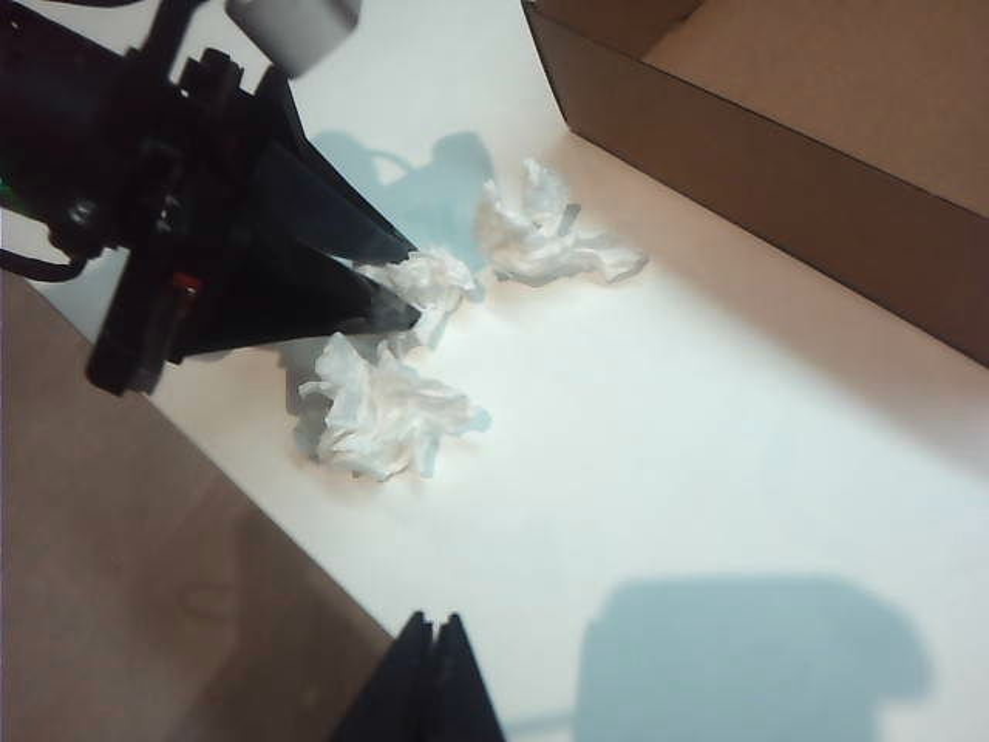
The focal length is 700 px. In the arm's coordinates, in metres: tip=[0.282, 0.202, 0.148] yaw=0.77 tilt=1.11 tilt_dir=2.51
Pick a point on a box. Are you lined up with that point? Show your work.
Box: at (825, 124)
Where the gripper would land if it went straight down: (615, 720)
Error right in the picture ~ 0.091 m
Error up in the picture ~ 0.194 m
Picture right, in the arm's axes = (cos(yaw), sin(yaw)) = (cos(0.77), sin(0.77)) = (0.718, 0.696)
Picture up, in the arm's axes = (-sin(yaw), cos(yaw)) = (-0.696, 0.718)
Move = error right * picture right + error up * picture up = 0.091 * (0.718, 0.696) + 0.194 * (-0.696, 0.718) = (-0.070, 0.203) m
Goal = tip + move = (0.282, 0.202) + (-0.070, 0.203) = (0.212, 0.405) m
Distance to move = sqrt((-0.070)**2 + 0.203**2) = 0.215 m
Lined up (within 0.02 m)? 0.215 >= 0.02, so no
